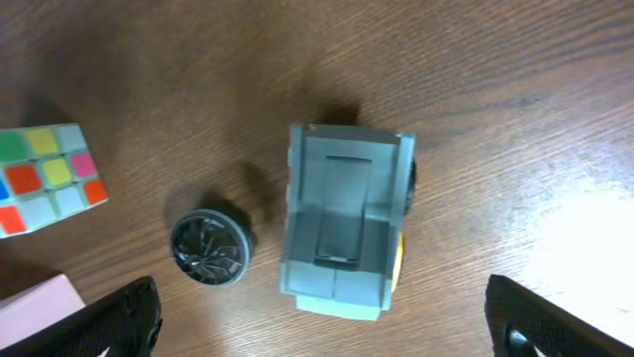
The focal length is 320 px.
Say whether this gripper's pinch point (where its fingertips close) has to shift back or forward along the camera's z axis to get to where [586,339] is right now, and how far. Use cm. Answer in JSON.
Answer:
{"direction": "back", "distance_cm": 3.4}

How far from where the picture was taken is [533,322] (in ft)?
0.24

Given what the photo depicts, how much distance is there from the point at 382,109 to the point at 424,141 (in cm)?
2.9

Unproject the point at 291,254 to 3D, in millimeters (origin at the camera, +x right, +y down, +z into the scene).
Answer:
(-9, 30, 127)

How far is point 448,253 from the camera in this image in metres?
0.19

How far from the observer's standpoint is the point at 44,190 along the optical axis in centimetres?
18.3

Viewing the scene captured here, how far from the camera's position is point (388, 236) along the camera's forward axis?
0.413 feet

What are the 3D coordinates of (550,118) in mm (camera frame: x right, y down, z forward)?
(123, -31, 165)

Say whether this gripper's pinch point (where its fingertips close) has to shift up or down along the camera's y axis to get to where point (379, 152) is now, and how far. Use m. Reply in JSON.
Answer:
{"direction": "up", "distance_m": 0.044}

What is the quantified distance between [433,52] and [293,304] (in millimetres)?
180

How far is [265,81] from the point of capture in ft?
0.61

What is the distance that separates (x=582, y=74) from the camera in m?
0.16

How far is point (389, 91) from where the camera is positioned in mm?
176

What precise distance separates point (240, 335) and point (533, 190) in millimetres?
216

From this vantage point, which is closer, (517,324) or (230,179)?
(517,324)

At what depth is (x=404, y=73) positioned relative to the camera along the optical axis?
17.2 centimetres

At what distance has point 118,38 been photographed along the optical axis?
19.5cm

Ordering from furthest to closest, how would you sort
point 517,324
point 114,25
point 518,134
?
point 114,25 → point 518,134 → point 517,324

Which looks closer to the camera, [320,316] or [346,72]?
[346,72]

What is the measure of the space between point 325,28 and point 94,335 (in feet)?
0.54

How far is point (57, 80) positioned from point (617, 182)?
1.110 ft

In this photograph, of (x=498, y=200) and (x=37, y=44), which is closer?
(x=498, y=200)

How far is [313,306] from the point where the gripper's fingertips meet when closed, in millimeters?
50

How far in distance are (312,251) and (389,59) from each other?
0.11 m

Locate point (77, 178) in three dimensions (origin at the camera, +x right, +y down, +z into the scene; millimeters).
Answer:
(-152, 0, 205)

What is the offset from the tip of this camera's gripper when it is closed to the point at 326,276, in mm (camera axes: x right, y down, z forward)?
(5, 3, 30)

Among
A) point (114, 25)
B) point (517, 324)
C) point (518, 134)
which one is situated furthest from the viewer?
point (114, 25)
